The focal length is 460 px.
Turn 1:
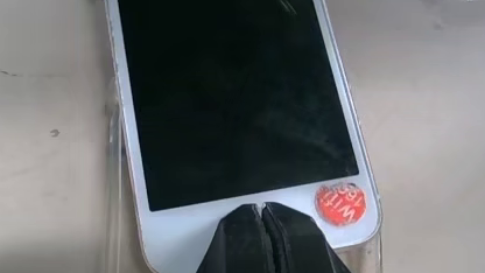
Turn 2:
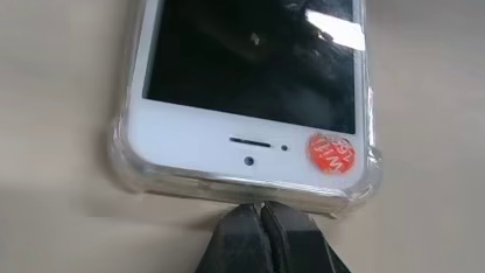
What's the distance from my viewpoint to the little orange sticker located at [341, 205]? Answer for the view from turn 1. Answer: 10.4 centimeters
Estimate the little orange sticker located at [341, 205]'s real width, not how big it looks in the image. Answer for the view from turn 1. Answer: 1.1 centimeters
